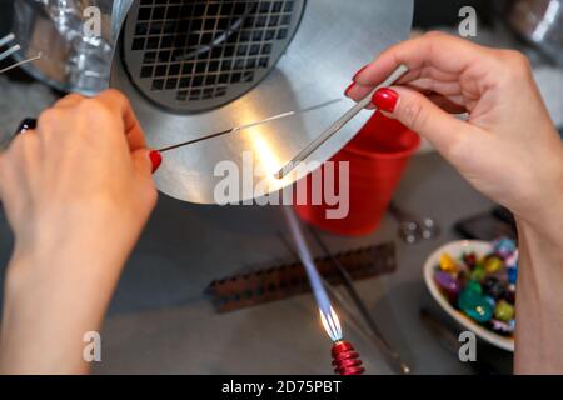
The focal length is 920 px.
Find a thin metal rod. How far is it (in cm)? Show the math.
Position in the image: (250, 125)
Edges: (159, 150), (340, 99)
Size in pixels = sqrt((340 - 159)^2 + (150 - 99)^2) = 188 px
Real size ≈ 15.0 cm
Depth = focal length * real size / size in pixels = 920 * 15.0 / 188 = 73.4 cm
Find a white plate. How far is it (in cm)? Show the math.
Position in the image: (444, 303)
Edges: (444, 245), (497, 346)
Size in pixels = sqrt((497 - 444)^2 + (346 - 245)^2) = 114 px
Real size ≈ 10.6 cm
Depth = focal length * real size / size in pixels = 920 * 10.6 / 114 = 85.5 cm
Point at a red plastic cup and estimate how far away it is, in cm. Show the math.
Position in the image: (365, 176)
Edges: (327, 230), (403, 125)
Size in pixels = sqrt((403 - 327)^2 + (230 - 125)^2) = 130 px
Real size ≈ 12.5 cm
Depth = focal length * real size / size in pixels = 920 * 12.5 / 130 = 88.5 cm
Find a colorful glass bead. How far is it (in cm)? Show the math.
Position in the image: (476, 305)
Edges: (461, 294), (491, 318)
Size in pixels = sqrt((491 - 461)^2 + (318 - 294)^2) = 38 px
Real size ≈ 3.3 cm
Depth = focal length * real size / size in pixels = 920 * 3.3 / 38 = 79.9 cm
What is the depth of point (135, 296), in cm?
79.4
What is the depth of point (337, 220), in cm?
89.4
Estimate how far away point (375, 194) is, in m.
0.875
